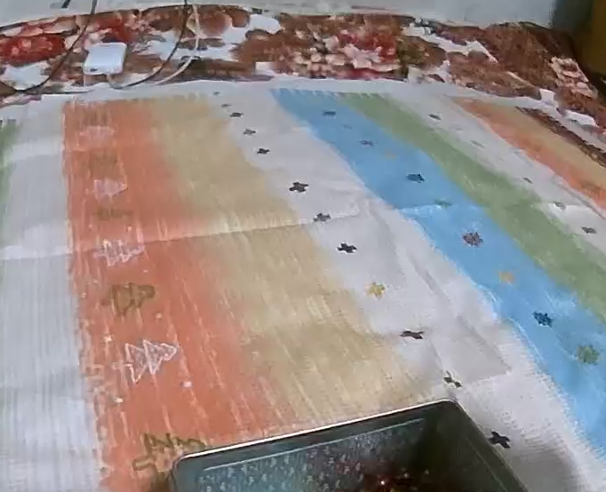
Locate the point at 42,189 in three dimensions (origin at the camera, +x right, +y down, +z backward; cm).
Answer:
(-27.2, -7.0, -53.3)

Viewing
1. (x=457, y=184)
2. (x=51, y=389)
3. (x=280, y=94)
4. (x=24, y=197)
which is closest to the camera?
(x=51, y=389)

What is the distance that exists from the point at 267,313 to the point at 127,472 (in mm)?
167

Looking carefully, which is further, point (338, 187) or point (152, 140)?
point (152, 140)

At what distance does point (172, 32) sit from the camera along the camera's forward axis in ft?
3.330

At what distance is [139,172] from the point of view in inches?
22.84

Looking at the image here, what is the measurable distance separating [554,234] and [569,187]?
0.597 feet

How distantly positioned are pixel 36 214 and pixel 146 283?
6.65 inches

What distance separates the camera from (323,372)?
353mm

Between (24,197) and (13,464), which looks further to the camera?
(24,197)

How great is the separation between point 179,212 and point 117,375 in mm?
217

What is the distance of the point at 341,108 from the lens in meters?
0.831

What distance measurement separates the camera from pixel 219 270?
44.0 centimetres

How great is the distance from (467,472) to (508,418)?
9.9 cm

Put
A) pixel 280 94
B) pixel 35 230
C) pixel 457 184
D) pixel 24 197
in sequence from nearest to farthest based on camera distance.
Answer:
1. pixel 35 230
2. pixel 24 197
3. pixel 457 184
4. pixel 280 94

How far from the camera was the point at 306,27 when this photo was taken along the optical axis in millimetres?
1099

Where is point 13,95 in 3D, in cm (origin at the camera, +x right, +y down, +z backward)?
(-46.4, -27.3, -79.5)

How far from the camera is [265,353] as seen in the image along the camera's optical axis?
1.192ft

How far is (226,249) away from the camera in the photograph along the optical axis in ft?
1.531

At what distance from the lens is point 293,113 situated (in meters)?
0.782

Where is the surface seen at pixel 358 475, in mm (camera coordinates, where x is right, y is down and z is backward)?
(29, 113, -254)

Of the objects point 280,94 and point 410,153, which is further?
point 280,94

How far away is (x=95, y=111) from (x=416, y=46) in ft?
2.353
